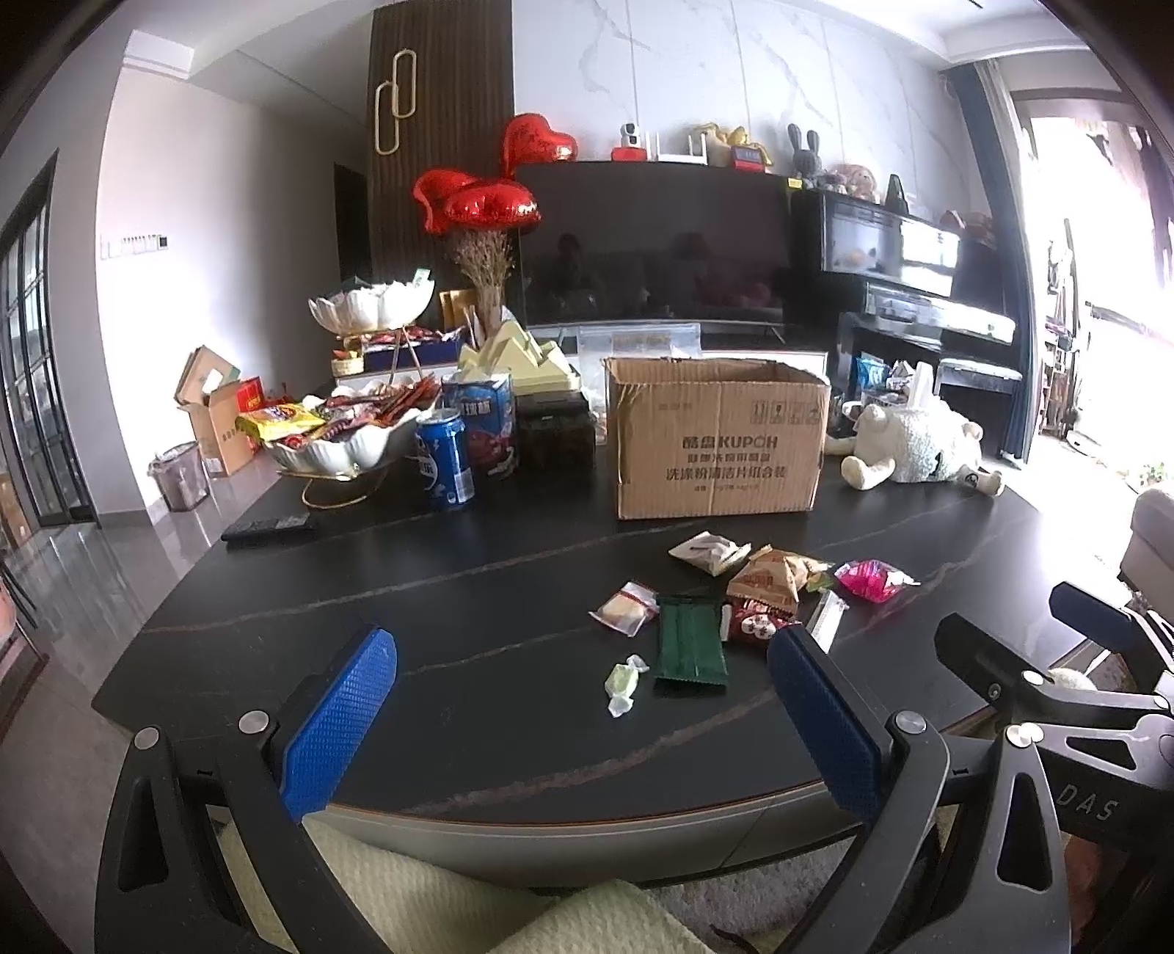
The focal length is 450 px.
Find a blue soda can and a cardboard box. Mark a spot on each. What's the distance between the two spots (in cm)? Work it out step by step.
Blue soda can: pixel (442, 452), depth ≈ 48.8 cm
Cardboard box: pixel (703, 439), depth ≈ 44.0 cm
Gap in the image plane ≈ 27.9 cm
Depth gap = 48.8 - 44.0 = 4.8 cm
Distance = √(gap in the image plane² + depth gap²) = √(27.9² + 4.8²) = 28.3 cm
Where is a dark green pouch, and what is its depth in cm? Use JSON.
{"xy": [690, 650], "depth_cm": 31.1}
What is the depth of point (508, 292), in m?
1.68
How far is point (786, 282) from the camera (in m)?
1.69
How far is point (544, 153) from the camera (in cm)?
138.0
